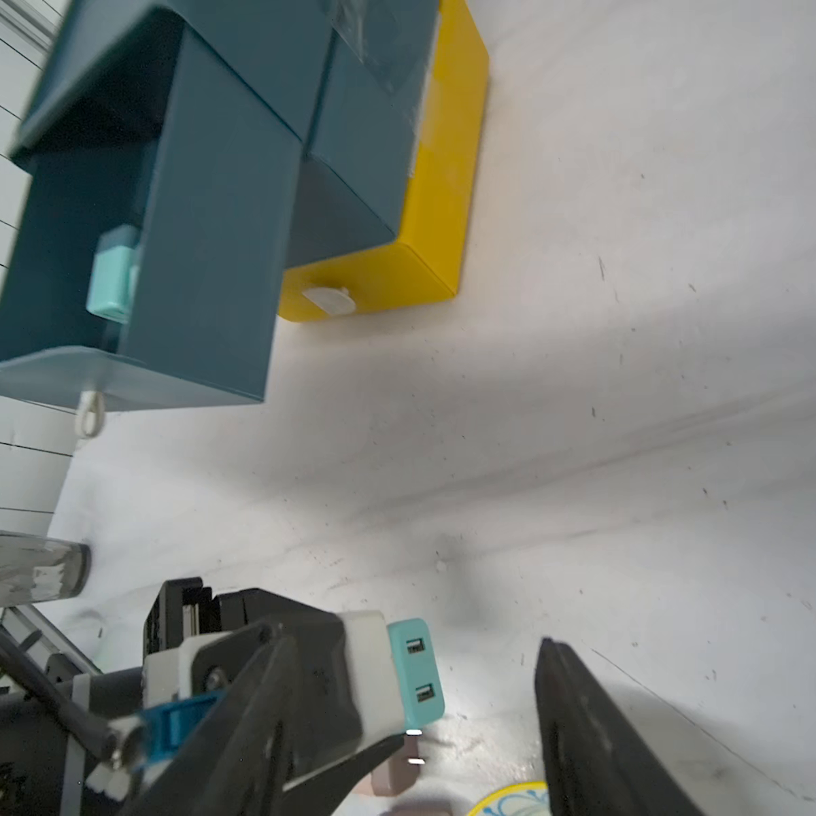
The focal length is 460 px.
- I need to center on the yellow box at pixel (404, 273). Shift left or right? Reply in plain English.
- Left, no doubt.
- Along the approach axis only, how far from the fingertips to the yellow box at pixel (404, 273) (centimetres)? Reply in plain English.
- Something like 25.7 centimeters.
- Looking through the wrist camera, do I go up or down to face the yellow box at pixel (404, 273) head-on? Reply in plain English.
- The answer is up.
